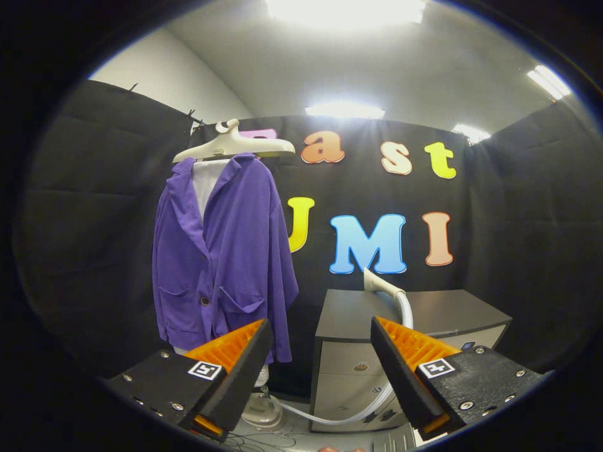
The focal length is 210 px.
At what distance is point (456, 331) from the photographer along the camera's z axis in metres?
0.294

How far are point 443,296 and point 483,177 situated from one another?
92.5cm

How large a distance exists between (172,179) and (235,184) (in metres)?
0.179

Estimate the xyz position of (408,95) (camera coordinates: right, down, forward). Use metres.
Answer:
(1.454, -2.186, 2.067)

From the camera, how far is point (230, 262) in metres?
0.426

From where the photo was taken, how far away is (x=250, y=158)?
18.00 inches

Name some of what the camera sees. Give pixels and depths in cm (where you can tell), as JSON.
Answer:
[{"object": "purple jacket", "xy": [224, 260], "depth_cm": 42.0}, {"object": "white hanger", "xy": [233, 145]}, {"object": "grey cabinet", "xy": [352, 311], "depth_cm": 46.7}]

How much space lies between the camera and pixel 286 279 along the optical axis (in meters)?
0.463

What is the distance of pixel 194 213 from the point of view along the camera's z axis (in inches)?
17.84

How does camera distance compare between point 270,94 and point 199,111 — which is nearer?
point 199,111

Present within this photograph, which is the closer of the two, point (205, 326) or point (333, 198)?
point (205, 326)

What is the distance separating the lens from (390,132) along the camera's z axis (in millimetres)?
1015

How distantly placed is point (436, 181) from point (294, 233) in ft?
2.686

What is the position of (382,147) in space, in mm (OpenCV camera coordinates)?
(437, -502, 998)

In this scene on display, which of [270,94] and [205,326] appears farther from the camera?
[270,94]

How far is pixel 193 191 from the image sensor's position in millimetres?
476

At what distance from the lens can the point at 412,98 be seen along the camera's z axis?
2.092 m

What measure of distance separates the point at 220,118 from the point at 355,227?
2421 millimetres
